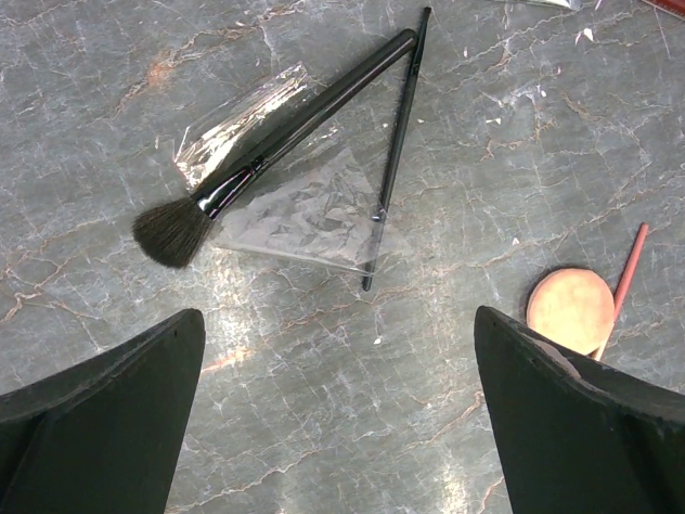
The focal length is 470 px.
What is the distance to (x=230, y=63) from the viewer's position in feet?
0.84

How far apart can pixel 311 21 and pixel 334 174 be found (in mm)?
84

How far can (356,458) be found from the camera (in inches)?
12.27

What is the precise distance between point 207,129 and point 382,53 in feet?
0.34

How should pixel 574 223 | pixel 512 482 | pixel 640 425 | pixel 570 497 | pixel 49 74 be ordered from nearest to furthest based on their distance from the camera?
1. pixel 640 425
2. pixel 570 497
3. pixel 512 482
4. pixel 49 74
5. pixel 574 223

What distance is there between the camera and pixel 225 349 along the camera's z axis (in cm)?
28.8

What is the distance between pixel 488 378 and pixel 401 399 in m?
0.18

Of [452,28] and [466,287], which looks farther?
[466,287]

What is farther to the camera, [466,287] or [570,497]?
[466,287]

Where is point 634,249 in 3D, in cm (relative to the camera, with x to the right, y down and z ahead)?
(18.9, -0.4, 30.1)

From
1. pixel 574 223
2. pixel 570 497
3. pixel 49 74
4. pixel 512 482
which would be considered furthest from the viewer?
pixel 574 223

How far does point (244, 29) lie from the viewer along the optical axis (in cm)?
25.4

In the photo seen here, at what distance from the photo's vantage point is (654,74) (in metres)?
0.28

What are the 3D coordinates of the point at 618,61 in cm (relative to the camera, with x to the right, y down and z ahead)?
(16.5, -11.7, 27.9)

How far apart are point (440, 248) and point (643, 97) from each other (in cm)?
15.5

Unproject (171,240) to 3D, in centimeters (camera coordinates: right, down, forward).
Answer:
(-9.3, -0.9, 25.5)

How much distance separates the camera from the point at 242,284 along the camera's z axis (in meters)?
0.28

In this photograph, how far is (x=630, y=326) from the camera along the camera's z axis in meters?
0.31

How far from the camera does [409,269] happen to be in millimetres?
290

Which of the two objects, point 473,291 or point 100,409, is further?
point 473,291

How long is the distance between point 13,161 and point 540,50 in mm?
304

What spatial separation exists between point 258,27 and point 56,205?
150 millimetres

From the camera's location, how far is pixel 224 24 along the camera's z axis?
0.830ft
